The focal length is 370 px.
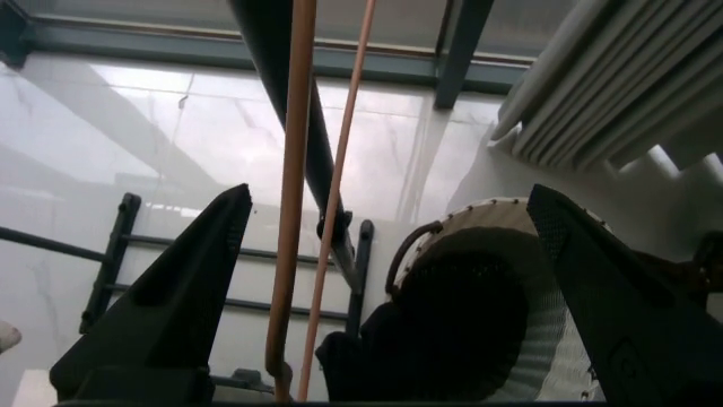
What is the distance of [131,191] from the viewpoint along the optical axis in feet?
3.727

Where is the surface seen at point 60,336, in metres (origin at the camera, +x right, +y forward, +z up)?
(-0.858, 1.016, -0.371)

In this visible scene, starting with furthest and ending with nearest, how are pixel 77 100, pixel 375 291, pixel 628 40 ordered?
1. pixel 77 100
2. pixel 375 291
3. pixel 628 40

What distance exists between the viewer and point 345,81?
4.029 ft

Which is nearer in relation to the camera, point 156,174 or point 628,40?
point 628,40

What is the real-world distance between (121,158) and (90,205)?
0.562ft

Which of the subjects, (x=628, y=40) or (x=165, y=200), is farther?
(x=165, y=200)

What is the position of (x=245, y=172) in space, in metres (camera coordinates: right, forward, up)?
(-0.365, 1.145, 0.105)

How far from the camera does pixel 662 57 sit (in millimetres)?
690

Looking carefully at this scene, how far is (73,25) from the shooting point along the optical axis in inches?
49.26

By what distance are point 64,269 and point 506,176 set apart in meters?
1.371

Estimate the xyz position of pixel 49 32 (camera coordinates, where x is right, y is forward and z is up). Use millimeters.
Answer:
(-1098, 1249, 610)

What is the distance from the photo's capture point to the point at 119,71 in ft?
4.122

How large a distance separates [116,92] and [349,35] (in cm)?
82.4

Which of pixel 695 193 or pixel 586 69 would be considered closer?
pixel 586 69

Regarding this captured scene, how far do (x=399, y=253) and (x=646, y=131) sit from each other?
84.0 cm

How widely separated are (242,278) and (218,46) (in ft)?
2.543

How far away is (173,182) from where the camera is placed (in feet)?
3.742

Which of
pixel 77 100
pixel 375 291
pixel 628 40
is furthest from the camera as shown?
pixel 77 100

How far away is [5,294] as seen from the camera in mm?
1053

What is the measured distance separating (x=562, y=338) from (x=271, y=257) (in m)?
0.747

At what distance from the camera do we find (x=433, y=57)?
3.902ft

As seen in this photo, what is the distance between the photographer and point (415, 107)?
3.929 ft
